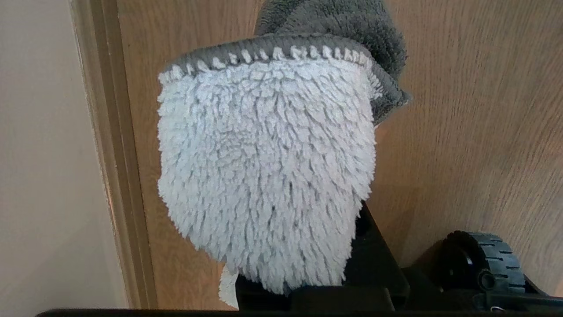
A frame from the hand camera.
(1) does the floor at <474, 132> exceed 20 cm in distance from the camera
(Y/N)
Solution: Y.
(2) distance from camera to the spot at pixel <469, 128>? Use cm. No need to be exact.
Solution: 46 cm.
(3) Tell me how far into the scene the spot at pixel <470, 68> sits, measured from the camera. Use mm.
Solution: 425 mm.
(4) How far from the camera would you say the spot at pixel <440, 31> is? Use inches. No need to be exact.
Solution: 16 in.
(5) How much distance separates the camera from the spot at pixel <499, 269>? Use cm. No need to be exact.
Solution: 40 cm.
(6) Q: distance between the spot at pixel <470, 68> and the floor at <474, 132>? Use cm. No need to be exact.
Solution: 10 cm.
